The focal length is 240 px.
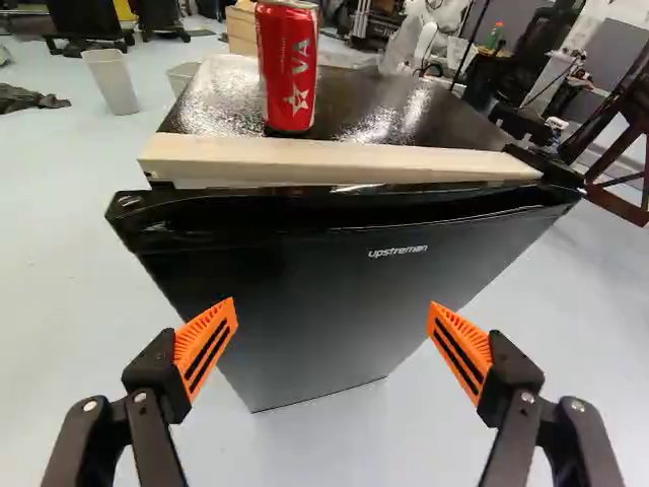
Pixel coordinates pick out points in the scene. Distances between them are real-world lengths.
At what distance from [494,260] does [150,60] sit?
4.19 m

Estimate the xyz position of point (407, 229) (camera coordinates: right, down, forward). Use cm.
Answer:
(7.5, -2.4, 24.9)

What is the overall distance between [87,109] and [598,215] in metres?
4.12

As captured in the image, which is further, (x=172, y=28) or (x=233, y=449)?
(x=172, y=28)

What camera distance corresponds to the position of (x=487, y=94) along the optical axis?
2304 millimetres

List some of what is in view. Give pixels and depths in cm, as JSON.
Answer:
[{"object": "fridge door", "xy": [313, 316], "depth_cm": 34.3}]

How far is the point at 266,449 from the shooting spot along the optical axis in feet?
2.23

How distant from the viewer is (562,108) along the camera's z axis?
209.9 centimetres

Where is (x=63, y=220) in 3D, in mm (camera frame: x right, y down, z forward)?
(-1273, -152, 1109)

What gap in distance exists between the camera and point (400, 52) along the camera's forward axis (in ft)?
8.31

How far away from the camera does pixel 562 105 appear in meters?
2.08

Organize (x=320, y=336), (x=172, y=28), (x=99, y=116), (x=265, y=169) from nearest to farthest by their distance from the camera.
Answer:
(x=265, y=169), (x=320, y=336), (x=99, y=116), (x=172, y=28)

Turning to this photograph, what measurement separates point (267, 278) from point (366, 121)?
246mm

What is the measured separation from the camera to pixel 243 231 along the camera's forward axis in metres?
0.21

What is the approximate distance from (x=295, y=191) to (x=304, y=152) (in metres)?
0.06

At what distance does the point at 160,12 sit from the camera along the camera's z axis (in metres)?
3.23

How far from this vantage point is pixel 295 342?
0.40 metres

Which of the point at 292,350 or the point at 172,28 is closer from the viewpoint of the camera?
the point at 292,350
